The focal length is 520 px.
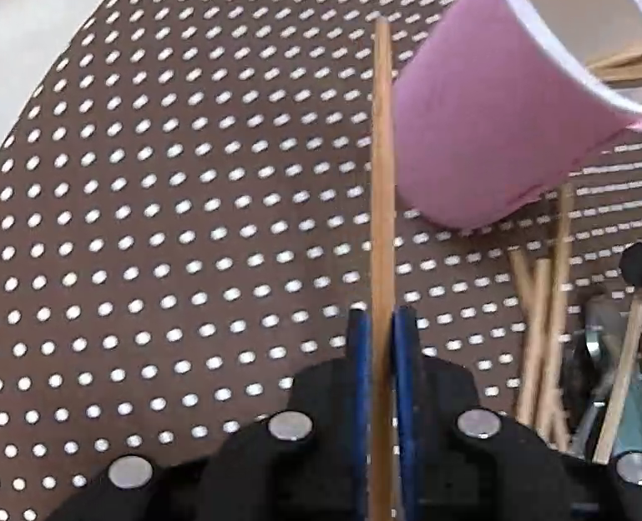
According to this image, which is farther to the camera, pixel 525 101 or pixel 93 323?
pixel 93 323

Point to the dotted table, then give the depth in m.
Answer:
[122, 172], 0.189 m

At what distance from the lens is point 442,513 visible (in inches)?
2.72

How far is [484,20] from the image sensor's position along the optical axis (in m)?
0.135

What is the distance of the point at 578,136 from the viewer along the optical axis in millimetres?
140

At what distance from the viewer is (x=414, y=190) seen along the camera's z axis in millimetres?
209

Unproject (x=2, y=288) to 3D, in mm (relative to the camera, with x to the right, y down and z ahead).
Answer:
(-119, 14, 164)

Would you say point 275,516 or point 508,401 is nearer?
point 275,516

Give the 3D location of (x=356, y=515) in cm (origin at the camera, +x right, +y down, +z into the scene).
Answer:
(0.4, 3.9, 7.0)

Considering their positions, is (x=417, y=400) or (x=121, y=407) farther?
(x=121, y=407)

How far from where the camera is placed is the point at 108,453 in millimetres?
161

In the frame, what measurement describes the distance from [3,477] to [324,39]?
23.5 cm

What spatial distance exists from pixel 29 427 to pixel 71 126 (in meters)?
0.117

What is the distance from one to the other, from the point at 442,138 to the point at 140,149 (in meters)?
0.117

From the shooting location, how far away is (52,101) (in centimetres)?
18.7

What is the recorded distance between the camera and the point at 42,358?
0.163 metres

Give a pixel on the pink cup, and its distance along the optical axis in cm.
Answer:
(506,105), 14.5 cm

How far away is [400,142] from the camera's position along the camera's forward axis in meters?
0.201

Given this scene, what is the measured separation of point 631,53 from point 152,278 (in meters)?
0.186
